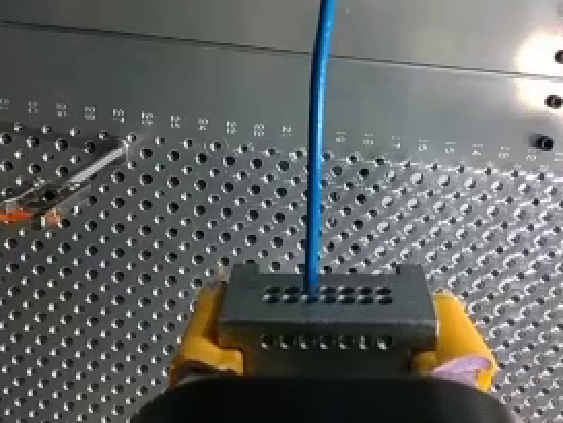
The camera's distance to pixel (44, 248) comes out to 48.6 cm.
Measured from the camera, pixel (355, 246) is 47.8 cm away.
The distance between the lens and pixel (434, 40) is 42.5 cm.
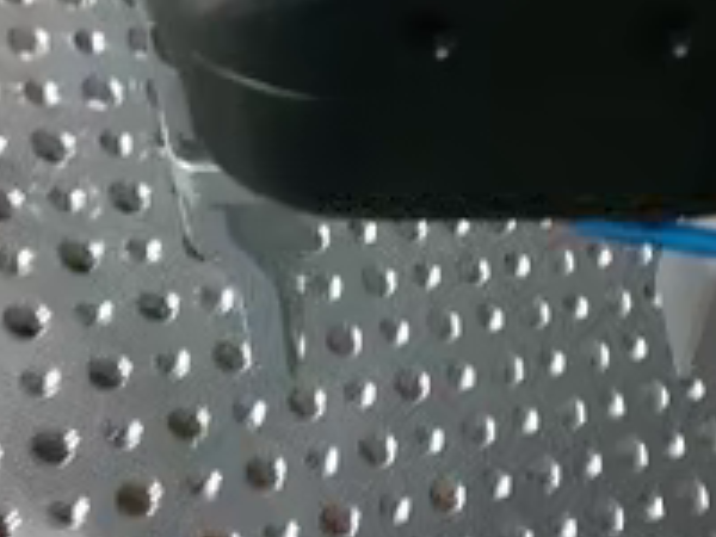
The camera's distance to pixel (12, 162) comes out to 24.8 cm.
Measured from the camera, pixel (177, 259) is 25.2 cm away.
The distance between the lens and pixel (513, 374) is 27.2 cm.
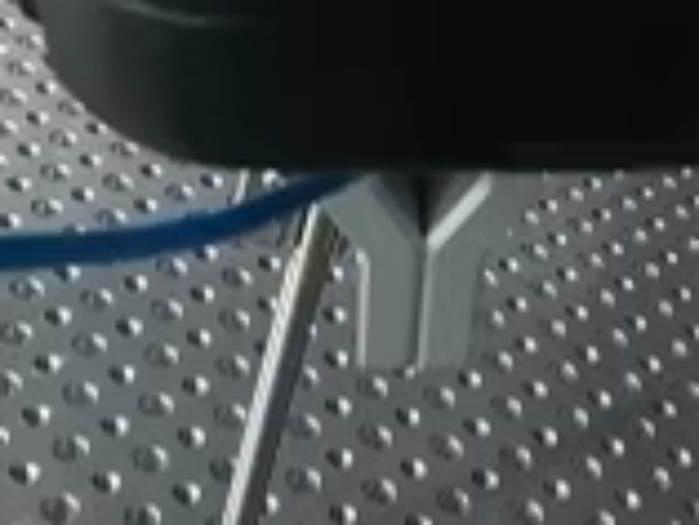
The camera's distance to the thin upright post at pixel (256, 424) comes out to 27.7 cm.
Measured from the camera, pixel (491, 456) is 37.0 cm away.
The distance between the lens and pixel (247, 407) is 36.3 cm.
